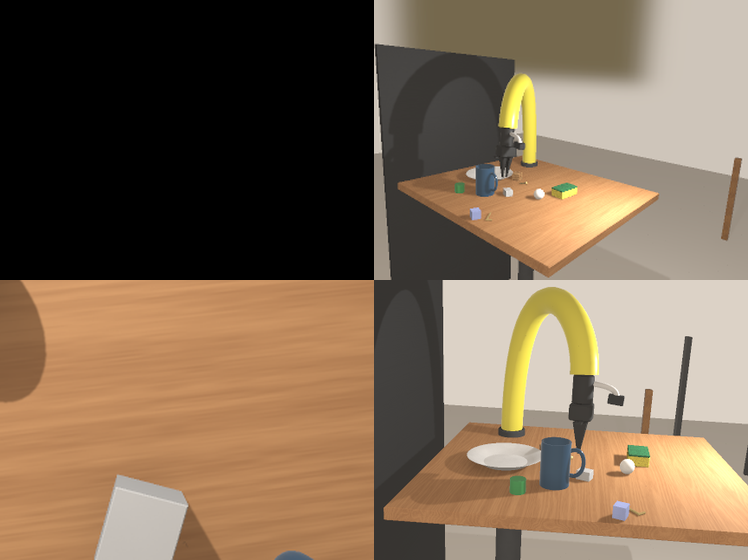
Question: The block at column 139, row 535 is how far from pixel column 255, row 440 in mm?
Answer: 64

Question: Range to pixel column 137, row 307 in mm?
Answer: 192

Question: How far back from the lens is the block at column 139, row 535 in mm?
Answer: 176

